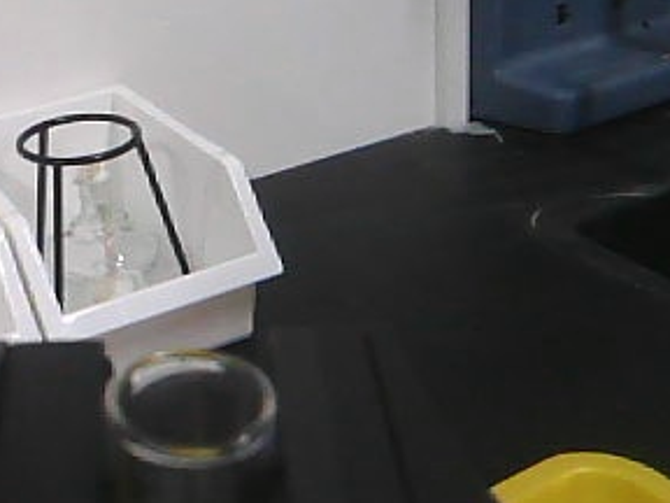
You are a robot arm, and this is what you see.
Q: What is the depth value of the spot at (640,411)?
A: 0.676 m
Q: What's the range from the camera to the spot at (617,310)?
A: 0.770 m
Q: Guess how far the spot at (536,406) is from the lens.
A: 0.681 m
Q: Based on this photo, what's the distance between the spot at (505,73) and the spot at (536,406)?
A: 0.415 m
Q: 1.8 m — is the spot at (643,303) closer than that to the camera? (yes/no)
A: yes
